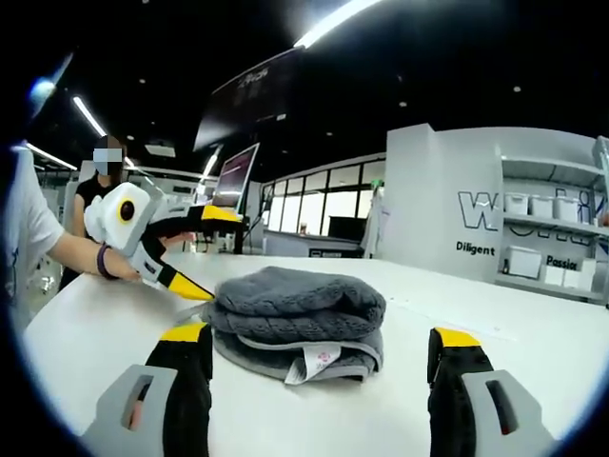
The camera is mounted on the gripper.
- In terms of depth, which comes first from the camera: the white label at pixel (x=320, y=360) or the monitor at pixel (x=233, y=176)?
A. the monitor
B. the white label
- B
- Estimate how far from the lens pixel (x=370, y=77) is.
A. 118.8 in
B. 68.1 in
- B
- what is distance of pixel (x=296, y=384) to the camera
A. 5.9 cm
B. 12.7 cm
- B
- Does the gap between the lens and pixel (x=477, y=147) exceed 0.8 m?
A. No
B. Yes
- B
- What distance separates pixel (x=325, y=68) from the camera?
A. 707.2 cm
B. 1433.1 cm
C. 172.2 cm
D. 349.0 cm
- C
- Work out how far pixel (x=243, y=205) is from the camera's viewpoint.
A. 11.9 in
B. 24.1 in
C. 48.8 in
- B
